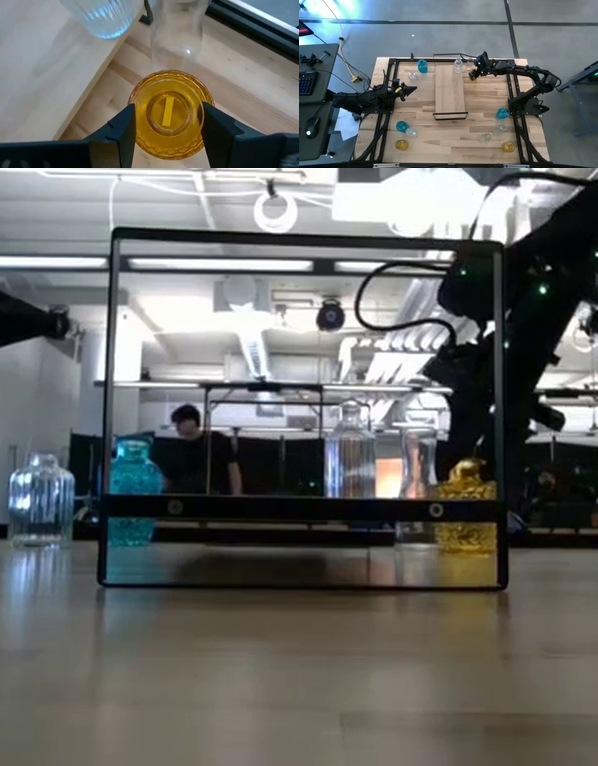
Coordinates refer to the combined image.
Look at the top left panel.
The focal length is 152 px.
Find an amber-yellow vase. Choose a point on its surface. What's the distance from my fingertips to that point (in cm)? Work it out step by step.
Where the fingertips would meet: at (167, 109), depth ~ 10.9 cm
Amber-yellow vase: at (169, 114), depth ~ 11.6 cm
Forward = object depth - fingertip depth = 11.6 - 10.9 = 0.7 cm
Right of the fingertips ~ 0.2 cm
Down from the fingertips ~ 0.5 cm
Straight-line distance = sqrt(forward**2 + right**2 + down**2) = sqrt(0.7**2 + 0.2**2 + 0.5**2) = 0.9 cm
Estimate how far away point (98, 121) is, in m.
0.206
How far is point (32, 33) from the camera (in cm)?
18.7
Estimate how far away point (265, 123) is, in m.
0.184
